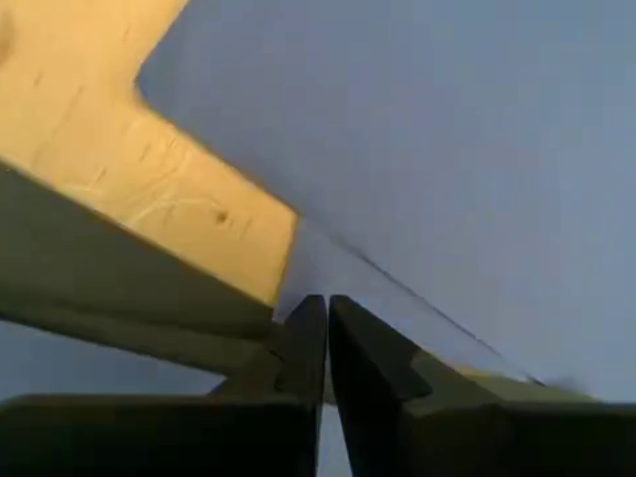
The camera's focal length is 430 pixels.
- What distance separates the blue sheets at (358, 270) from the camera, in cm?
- Looks like 12.7 cm.
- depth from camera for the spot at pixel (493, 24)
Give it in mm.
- Somewhere near 148 mm.
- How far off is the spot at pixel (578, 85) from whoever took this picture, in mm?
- 162 mm.
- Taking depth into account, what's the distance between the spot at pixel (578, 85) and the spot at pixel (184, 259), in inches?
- approx 6.0 in
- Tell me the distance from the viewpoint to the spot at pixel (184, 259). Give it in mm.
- 103 mm from the camera.
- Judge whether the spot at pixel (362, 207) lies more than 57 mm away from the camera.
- Yes
